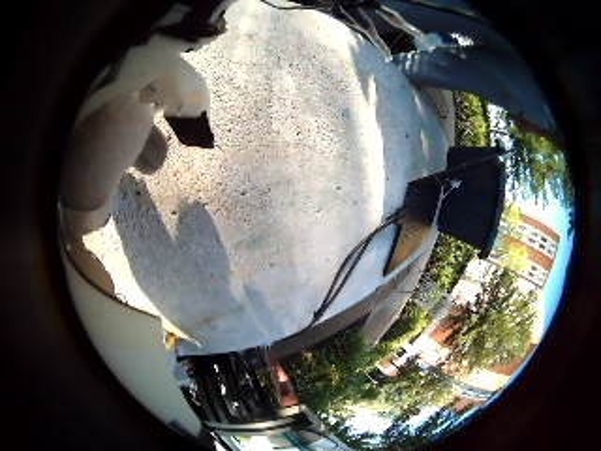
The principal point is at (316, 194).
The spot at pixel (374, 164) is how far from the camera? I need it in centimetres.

19.7 centimetres

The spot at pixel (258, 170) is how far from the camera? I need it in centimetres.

12.0 centimetres

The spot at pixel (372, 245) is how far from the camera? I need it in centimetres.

25.8 centimetres

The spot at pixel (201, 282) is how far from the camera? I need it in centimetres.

11.4 centimetres

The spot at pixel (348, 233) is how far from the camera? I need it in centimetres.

20.3 centimetres

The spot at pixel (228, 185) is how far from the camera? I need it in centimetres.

10.9 centimetres

